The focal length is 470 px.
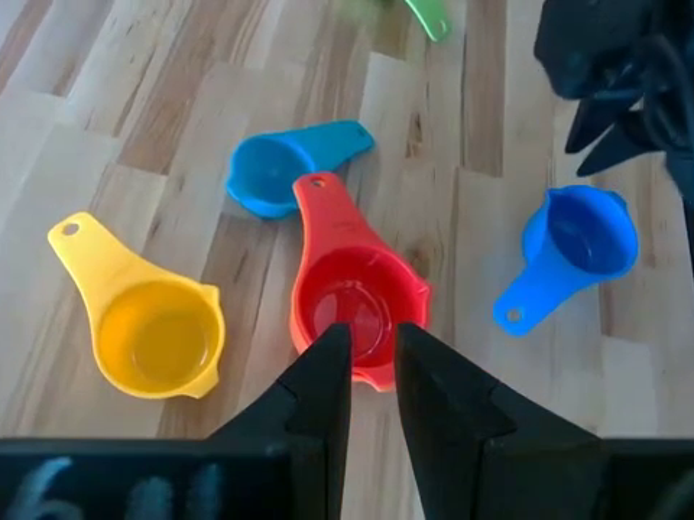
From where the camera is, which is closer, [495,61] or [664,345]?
[664,345]

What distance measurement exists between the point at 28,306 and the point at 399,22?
1.311 ft

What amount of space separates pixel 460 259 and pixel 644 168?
22.9 centimetres

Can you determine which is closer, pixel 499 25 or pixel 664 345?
pixel 664 345

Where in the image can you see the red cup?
(353, 312)

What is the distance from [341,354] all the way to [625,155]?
0.297 meters

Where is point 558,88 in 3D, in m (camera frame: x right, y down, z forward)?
(0.111, -0.090, 0.249)

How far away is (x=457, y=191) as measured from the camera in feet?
1.302

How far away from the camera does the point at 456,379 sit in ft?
0.251

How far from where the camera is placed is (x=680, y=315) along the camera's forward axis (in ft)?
1.312

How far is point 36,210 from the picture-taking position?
31.4 cm

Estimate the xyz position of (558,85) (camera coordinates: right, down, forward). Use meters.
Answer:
(0.111, -0.091, 0.248)

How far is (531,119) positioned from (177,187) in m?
0.326

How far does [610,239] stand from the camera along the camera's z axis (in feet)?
1.224

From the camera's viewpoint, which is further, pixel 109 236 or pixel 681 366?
pixel 681 366

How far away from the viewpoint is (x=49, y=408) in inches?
10.78

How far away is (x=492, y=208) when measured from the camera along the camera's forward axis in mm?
398

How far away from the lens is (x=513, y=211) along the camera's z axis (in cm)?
40.2
